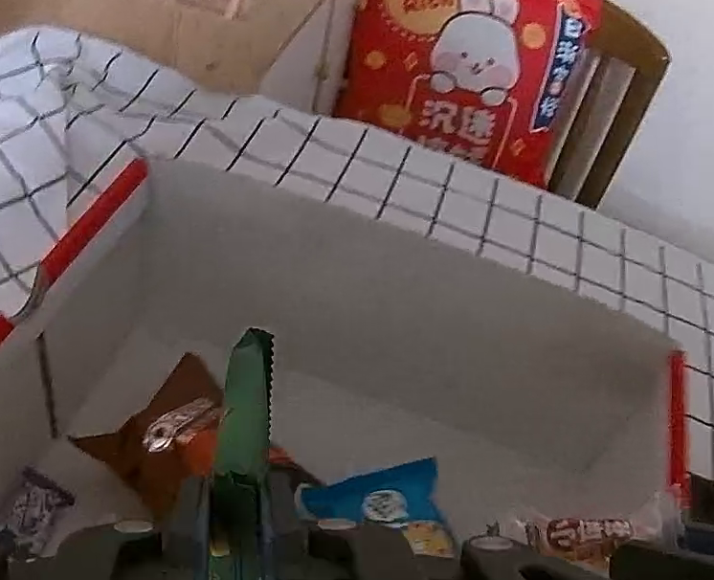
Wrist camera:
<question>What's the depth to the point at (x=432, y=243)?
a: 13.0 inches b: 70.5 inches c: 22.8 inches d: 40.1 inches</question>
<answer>a</answer>
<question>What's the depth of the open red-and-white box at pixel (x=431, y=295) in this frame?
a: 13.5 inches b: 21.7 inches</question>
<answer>a</answer>
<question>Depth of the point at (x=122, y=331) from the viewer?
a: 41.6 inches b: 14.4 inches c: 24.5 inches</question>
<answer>b</answer>
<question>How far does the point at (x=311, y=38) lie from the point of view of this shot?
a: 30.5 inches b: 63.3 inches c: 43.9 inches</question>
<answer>a</answer>
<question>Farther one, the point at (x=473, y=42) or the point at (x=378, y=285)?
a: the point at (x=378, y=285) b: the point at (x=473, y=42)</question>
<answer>b</answer>
